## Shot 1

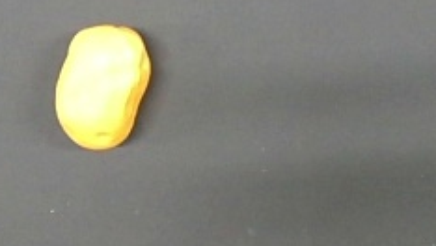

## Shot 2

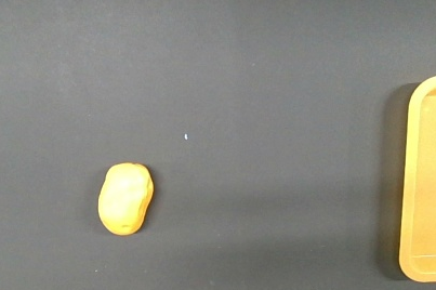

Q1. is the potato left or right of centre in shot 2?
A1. Left.

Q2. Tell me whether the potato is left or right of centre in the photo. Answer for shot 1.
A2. Left.

